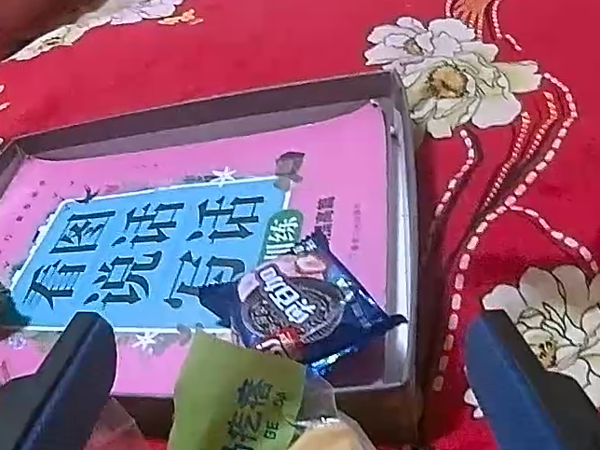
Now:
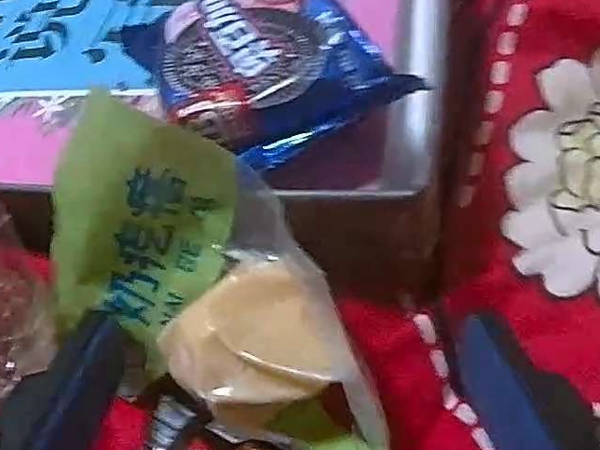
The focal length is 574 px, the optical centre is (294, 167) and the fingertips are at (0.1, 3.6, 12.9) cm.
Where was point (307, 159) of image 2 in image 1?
[338, 371]
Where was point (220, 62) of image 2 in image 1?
[278, 314]
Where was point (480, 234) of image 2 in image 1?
[450, 405]
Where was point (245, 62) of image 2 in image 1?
[294, 314]
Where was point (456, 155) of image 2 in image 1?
[430, 359]
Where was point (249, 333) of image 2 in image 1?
out of view
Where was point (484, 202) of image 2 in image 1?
[450, 385]
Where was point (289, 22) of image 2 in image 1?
[318, 286]
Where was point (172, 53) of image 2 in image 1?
[245, 308]
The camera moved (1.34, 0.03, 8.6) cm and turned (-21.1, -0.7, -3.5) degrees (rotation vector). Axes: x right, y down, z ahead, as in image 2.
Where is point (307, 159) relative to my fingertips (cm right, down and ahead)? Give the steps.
Same point in image 1: (338, 371)
Lens distortion: small
Corrected for the turn = (338, 371) rotated by (21.1, 0.7, 3.5) degrees = (337, 154)
Disparity in x = 337 - 307 = 30 px
Pixels from centre = 337 - 294 = 43 px
Depth = (focal length * move right - pixels from centre * move ahead) / disparity = (574 * 1.34 - 43 * 8.6) / 30 = (769.16 - 369.8) / 30 = 399.36 / 30 = 13.3 cm
Right of the camera = (x - centre x) * depth / focal length = (307 - 294) * 13.3 / 574 = 0.3 cm
Down from the camera = (y - centre y) * depth / focal length = (159 - 167) * 13.3 / 574 = -0.2 cm
From the fingertips = (right, down, depth) - fingertips = (0.3, -0.2, 13.3) - (0.1, 3.6, 12.9) = (0.2, -3.8, 0.4) cm
Between the fingers? no
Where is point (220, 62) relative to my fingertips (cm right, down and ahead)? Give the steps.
Same point in image 1: (278, 314)
Lens distortion: small
Corrected for the turn = (278, 314) rotated by (21.1, 0.7, 3.5) degrees = (283, 98)
Disparity in x = 283 - 220 = 63 px
Pixels from centre = 283 - 294 = -11 px
Depth = (focal length * move right - pixels from centre * move ahead) / disparity = (574 * 1.34 - (-11) * 8.6) / 63 = (769.16 - (-94.6)) / 63 = 863.76 / 63 = 13.7 cm
Right of the camera = (x - centre x) * depth / focal length = (220 - 294) * 13.7 / 574 = -1.8 cm
Down from the camera = (y - centre y) * depth / focal length = (62 - 167) * 13.7 / 574 = -2.5 cm
From the fingertips = (right, down, depth) - fingertips = (-1.8, -2.5, 13.7) - (0.1, 3.6, 12.9) = (-1.9, -6.1, 0.8) cm
Between the fingers? no
